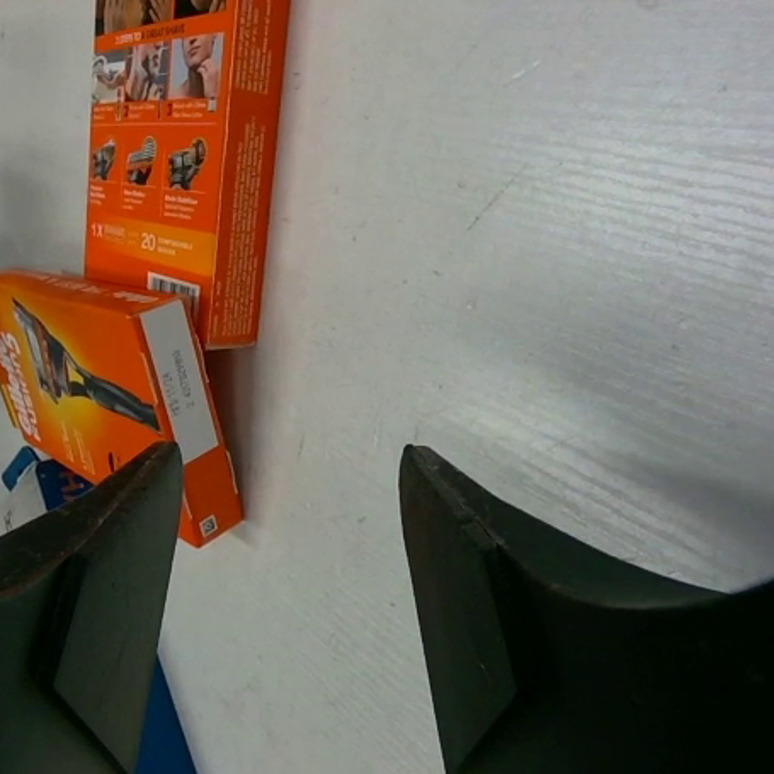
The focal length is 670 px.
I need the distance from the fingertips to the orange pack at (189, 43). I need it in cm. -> approx. 16.2 centimetres
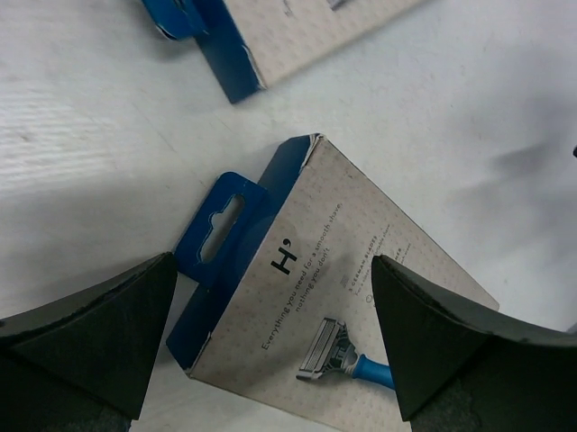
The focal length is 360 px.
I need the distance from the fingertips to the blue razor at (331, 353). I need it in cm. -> approx. 5.3 centimetres
